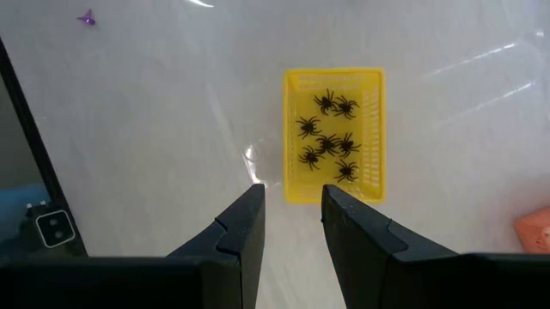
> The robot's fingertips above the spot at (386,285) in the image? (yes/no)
Yes.
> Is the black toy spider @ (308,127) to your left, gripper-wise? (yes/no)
No.
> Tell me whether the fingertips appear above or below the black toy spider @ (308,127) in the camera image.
Below.
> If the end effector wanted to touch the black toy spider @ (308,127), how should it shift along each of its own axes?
34 mm right; 41 mm down; 260 mm forward.
